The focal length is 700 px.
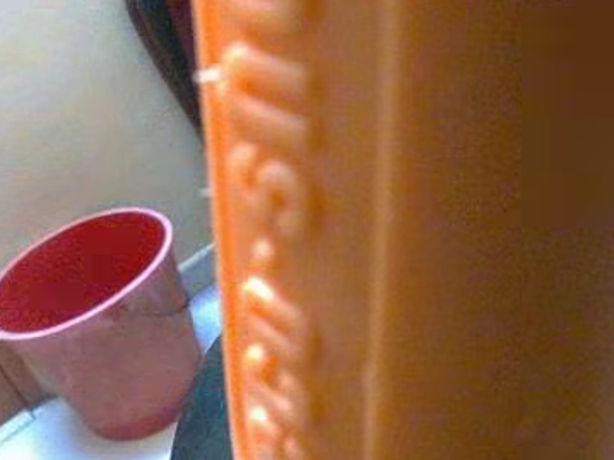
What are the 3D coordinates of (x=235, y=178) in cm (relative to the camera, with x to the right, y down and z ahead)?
(-0.6, -0.5, 6.1)

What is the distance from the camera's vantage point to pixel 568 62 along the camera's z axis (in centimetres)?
4.5

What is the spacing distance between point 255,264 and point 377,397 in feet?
0.052

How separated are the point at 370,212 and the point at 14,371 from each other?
4.102 ft

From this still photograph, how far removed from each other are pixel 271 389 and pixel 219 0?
3.6cm

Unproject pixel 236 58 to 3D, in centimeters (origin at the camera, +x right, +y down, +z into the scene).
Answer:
(-0.6, -1.4, 5.5)

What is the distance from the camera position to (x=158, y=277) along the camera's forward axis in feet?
3.247

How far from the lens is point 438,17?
4.5 centimetres

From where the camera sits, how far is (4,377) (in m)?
1.173

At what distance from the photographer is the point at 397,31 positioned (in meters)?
0.046

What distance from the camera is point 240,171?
6.0 centimetres

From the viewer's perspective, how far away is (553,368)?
0.056m

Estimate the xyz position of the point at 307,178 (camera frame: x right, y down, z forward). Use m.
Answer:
(0.000, -0.004, 0.055)

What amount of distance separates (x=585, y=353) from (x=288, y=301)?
0.082 feet

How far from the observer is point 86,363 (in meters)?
0.980

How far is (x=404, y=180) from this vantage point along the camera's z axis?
5.1 cm

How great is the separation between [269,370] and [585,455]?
0.029 meters
